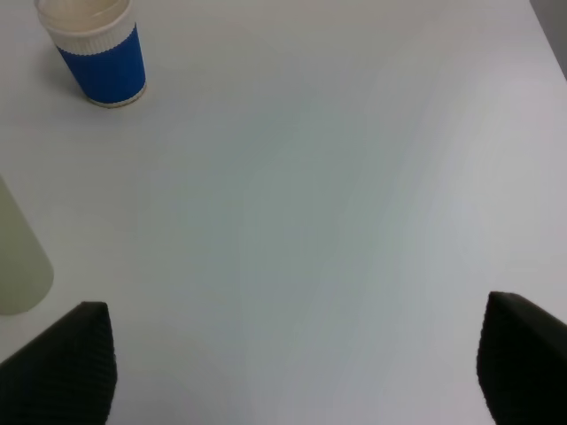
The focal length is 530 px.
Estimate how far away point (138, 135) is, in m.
0.469
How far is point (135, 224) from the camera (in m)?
0.414
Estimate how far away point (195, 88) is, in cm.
50.3
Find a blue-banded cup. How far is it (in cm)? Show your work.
Location: (96, 53)
Opposite edges: (61, 56), (139, 42)
Size in the image = √((139 − 61)² + (56 − 42)²) = 79 px
Physical size ≈ 6.4 cm
Depth = focal length × physical size / size in the image = 530 × 6.4 / 79 = 42.9 cm
